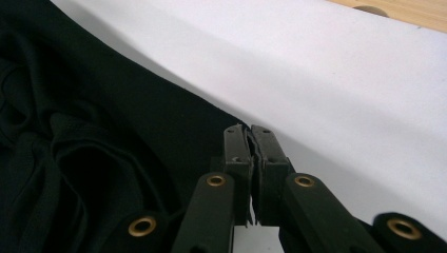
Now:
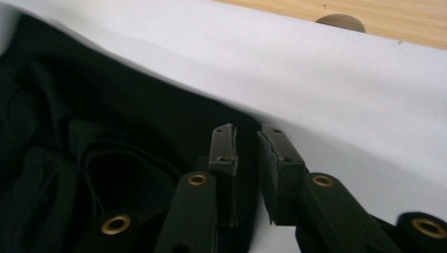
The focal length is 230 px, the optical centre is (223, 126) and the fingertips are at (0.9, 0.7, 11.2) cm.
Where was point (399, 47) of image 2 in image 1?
[417, 31]
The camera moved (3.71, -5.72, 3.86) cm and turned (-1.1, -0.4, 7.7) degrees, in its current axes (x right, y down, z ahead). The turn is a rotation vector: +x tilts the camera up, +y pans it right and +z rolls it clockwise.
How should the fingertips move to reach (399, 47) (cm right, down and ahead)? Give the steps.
In image 1: (417, 31)
Lens distortion: small
Without the rotation = (417, 31) rotated by (1.1, 0.4, -7.7) degrees = (407, 0)
Disparity in y = 0 - 47 = -47 px
Pixels from centre = 0 - 126 = -126 px
Depth = (focal length · move down - pixels from centre · move ahead) / disparity = (230 · (-5.72) - (-126) · 3.86) / (-47) = (-1315.6 - (-486.36)) / (-47) = -829.24 / (-47) = 17.6 cm
Right of the camera ≈ 13.6 cm
Down from the camera ≈ -6.1 cm
From the fingertips = (right, down, depth) - fingertips = (13.6, -6.1, 17.6) - (0.9, 0.7, 11.2) = (12.7, -6.8, 6.4) cm
If I closed now, would that point be between the fingertips? no
